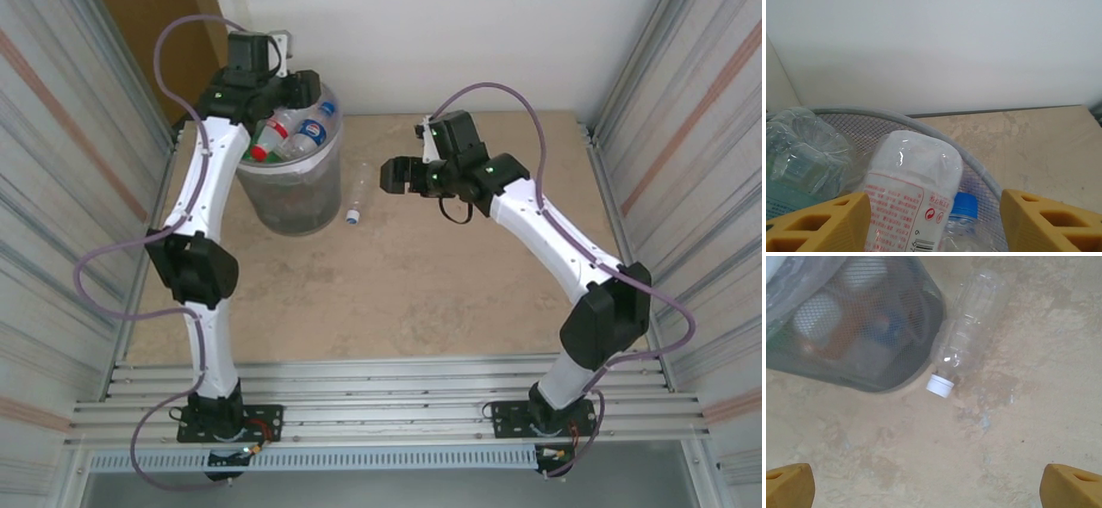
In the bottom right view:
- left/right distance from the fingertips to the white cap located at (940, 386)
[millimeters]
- 15 millimeters to the right
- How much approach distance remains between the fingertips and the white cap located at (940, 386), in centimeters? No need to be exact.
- 22 centimeters
